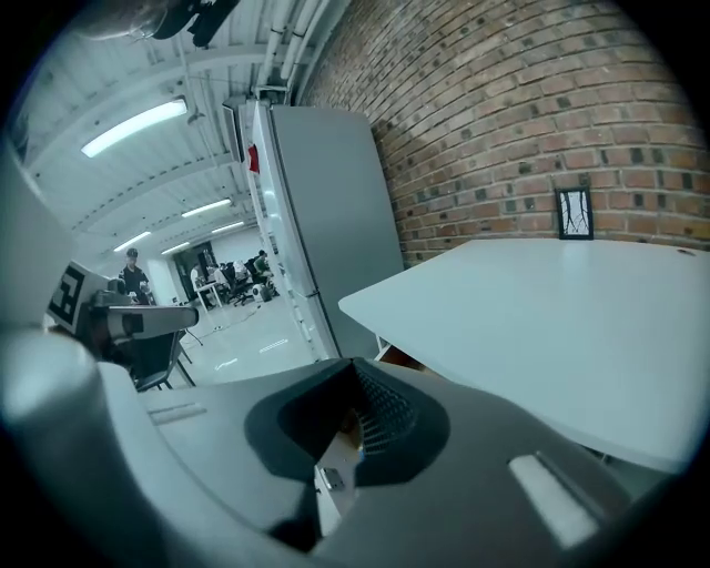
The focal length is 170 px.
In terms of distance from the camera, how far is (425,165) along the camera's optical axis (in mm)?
629

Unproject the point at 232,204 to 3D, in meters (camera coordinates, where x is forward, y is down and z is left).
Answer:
(3.322, -1.744, 2.977)

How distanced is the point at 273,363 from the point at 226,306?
3.57 metres

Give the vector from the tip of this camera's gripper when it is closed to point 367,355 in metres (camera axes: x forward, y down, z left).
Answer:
(0.717, 0.358, -0.069)

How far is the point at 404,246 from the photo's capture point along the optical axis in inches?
36.49

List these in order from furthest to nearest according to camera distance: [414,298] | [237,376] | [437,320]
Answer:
1. [237,376]
2. [414,298]
3. [437,320]

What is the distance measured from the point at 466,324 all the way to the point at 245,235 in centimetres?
484.6

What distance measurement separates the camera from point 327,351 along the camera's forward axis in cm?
71.3

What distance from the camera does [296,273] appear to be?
2.067ft

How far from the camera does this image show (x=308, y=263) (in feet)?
2.09

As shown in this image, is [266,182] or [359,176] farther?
[359,176]

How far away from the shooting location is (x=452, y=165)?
534 millimetres

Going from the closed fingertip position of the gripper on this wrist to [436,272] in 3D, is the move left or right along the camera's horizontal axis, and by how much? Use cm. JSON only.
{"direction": "right", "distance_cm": 19.4}

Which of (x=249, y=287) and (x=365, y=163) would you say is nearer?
(x=365, y=163)

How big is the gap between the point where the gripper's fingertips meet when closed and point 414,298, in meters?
0.20

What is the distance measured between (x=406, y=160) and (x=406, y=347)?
0.85 meters

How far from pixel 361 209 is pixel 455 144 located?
47.3cm

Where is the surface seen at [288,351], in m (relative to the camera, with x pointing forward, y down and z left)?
(1.467, 0.713, 0.641)

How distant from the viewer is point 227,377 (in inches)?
46.50

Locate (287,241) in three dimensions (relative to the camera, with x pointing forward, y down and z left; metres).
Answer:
(0.585, -0.131, 0.250)

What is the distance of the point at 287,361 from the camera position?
1326 mm

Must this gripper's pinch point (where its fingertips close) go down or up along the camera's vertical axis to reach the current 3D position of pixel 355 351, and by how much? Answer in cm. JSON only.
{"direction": "down", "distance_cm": 31.3}

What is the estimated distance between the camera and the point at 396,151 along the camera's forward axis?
71.5cm

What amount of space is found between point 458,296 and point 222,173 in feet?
13.31

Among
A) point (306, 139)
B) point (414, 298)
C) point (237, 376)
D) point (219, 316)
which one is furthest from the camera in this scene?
point (219, 316)

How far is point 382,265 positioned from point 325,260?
0.956 feet

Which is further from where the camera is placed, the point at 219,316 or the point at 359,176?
the point at 219,316
